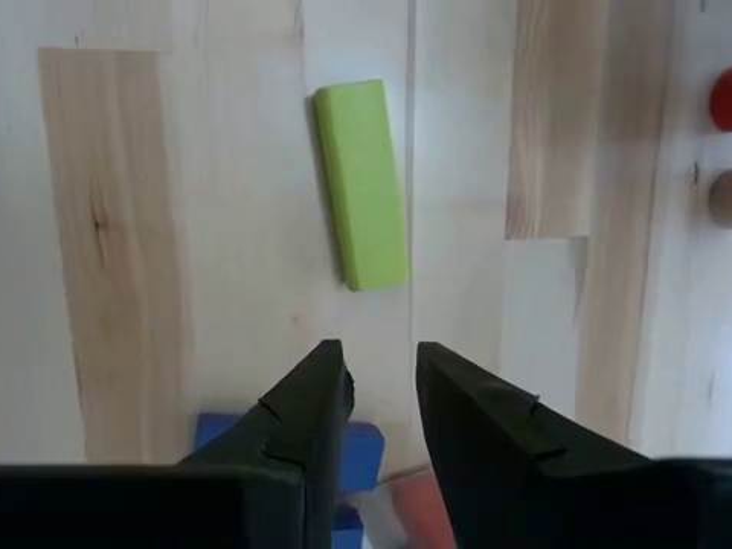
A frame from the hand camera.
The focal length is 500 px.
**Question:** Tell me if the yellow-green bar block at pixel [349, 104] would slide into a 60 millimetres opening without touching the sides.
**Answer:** yep

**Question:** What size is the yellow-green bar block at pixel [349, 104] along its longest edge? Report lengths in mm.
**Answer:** 76 millimetres

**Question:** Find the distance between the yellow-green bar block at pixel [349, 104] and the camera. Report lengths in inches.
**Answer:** 7.0 inches

